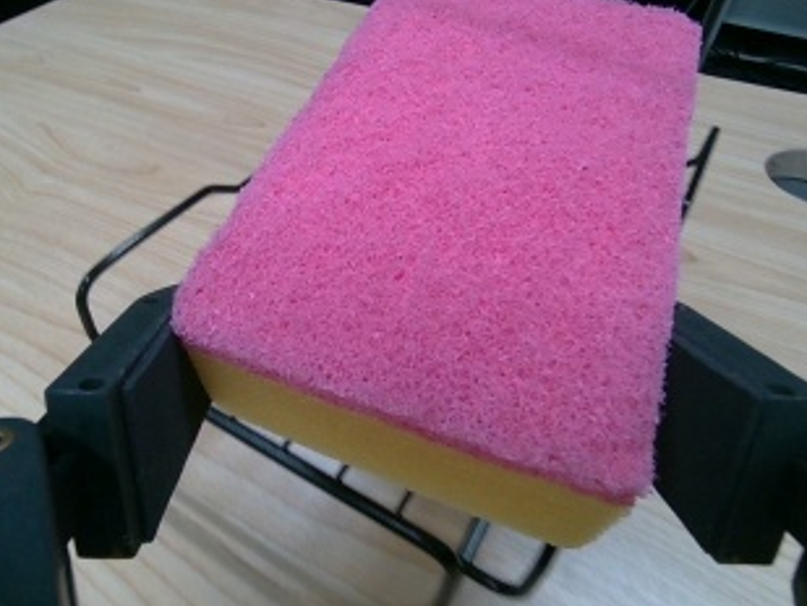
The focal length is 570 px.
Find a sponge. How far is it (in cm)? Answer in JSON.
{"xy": [455, 233], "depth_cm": 8.5}
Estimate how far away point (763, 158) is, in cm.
29.2
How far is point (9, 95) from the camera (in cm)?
36.0
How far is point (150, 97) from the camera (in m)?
0.351
